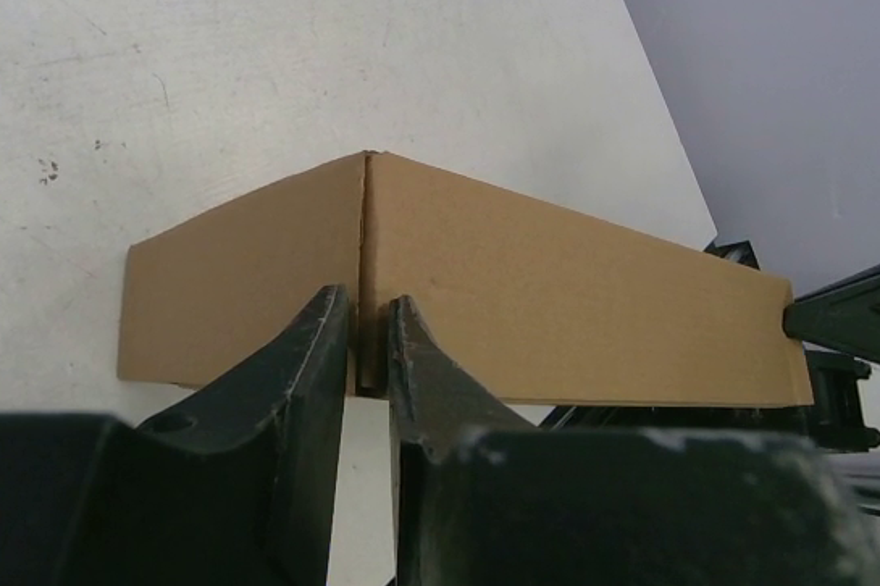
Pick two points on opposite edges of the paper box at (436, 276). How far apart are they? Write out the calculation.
Real span ≈ 31.6 cm
Edges: (129, 261), (790, 295)
Span in the image = √((790 − 129)² + (295 − 261)²) = 662 px
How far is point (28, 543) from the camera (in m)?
0.030
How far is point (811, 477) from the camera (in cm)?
3.2
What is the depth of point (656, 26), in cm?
74.9
